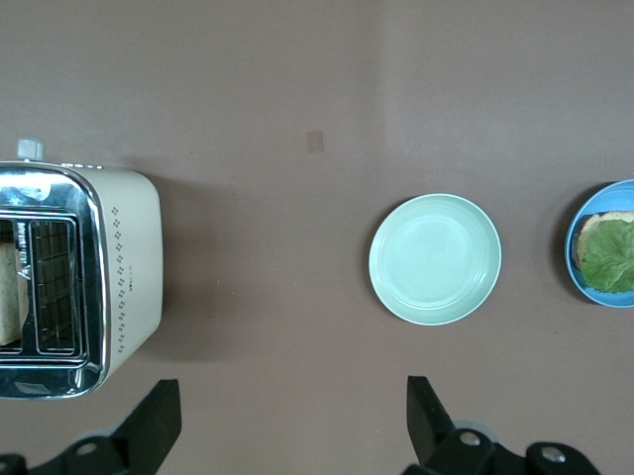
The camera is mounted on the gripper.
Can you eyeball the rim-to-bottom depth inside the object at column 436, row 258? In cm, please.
About 1.3 cm.
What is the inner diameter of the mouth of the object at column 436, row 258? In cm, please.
About 18.4 cm.
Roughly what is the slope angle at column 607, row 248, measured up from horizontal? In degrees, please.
About 16°.
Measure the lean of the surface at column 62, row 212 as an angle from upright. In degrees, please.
About 86°.
